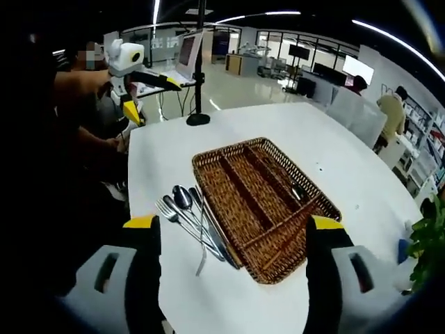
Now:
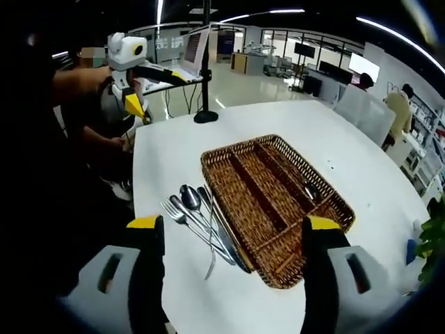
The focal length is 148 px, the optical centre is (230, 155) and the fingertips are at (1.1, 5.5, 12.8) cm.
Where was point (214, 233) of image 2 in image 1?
[205, 231]
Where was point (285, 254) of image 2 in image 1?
[272, 251]
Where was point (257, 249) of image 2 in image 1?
[244, 246]
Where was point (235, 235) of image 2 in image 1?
[224, 233]
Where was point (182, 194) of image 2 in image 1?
[174, 194]
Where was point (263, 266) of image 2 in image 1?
[250, 262]
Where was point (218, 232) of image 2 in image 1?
[209, 230]
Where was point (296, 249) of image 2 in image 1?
[283, 247]
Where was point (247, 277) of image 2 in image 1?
[236, 273]
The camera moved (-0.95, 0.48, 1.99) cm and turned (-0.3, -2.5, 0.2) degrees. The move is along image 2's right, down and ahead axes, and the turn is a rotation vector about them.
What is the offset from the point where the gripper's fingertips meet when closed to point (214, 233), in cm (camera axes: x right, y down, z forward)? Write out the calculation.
Match in image 1: (205, 231)
Lens distortion: small
Corrected for the turn = (205, 231) rotated by (0.3, 2.5, -0.2) degrees = (212, 230)
Disparity in y = 230 - 233 = -3 px, too small to triangulate
Depth by eye: about 26.6 cm
Right of the camera: about -3.2 cm
Down from the camera: about 15.8 cm
Offset = (right, down, depth) - fingertips = (-3.2, 15.8, 26.6) - (1.1, 5.5, 12.8) = (-4.3, 10.3, 13.8) cm
Is that point where the fingertips would close? no
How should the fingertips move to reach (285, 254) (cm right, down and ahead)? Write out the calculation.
Match in image 1: (272, 251)
Lens distortion: too large to triangulate
Depth by eye: about 22.9 cm
Right of the camera: about 10.9 cm
Down from the camera: about 19.7 cm
Offset = (right, down, depth) - fingertips = (10.9, 19.7, 22.9) - (1.1, 5.5, 12.8) = (9.8, 14.2, 10.1) cm
Is that point where the fingertips would close? no
